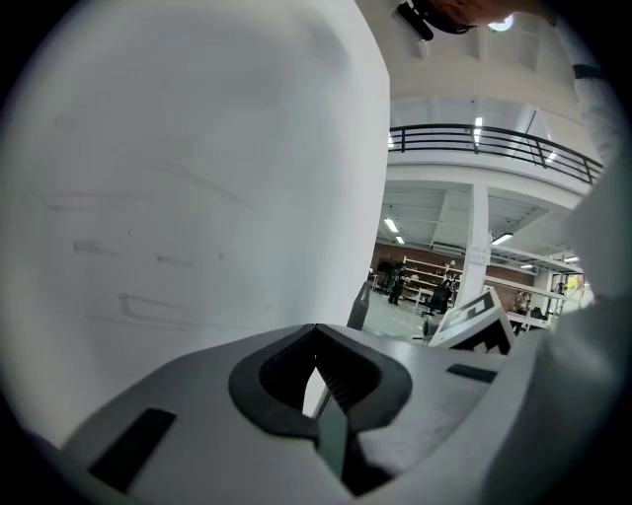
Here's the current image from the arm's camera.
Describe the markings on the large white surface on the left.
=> It has faint grey scuffs and thin smudged lines.
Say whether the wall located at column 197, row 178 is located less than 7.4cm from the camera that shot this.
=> No.
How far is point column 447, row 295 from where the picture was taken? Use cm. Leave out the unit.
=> 391.8
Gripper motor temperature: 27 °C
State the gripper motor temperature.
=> The gripper motor temperature is 27 °C.
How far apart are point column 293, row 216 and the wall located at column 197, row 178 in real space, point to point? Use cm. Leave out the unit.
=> 12.5
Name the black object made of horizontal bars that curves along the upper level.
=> It is a balcony railing.
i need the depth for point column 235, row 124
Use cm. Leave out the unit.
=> 11.3
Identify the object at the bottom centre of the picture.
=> It is a gripper with black jaws.
